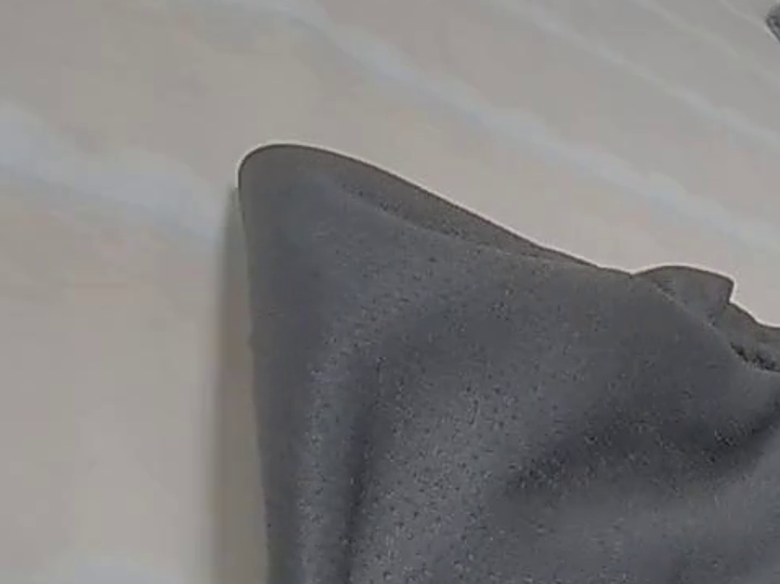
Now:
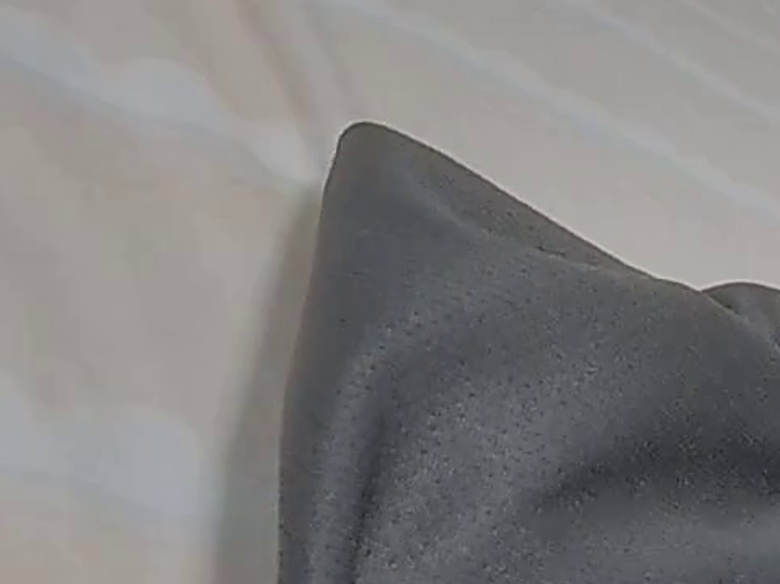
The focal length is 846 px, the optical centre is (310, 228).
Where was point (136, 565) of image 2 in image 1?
moved
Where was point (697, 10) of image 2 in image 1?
out of view
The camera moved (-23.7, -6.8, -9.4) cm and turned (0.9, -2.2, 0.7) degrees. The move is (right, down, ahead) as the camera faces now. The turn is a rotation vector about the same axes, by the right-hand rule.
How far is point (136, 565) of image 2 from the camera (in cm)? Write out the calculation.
Match in image 1: it moved, so can't triangulate
Depth by eye ≈ 10.3 cm
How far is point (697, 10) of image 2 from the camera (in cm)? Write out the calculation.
Match in image 1: out of view, so can't triangulate
Depth by eye ≈ 39.6 cm
